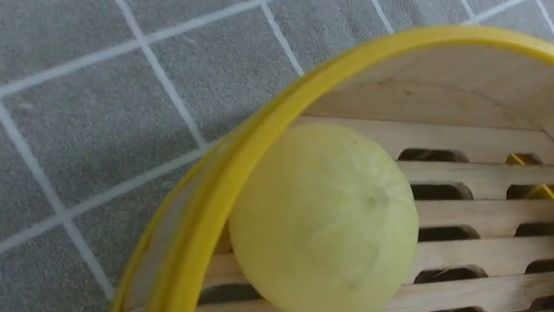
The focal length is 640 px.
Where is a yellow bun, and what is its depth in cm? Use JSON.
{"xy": [322, 222], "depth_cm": 15.1}
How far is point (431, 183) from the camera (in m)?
0.216
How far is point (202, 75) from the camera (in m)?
0.207
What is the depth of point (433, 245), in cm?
20.7
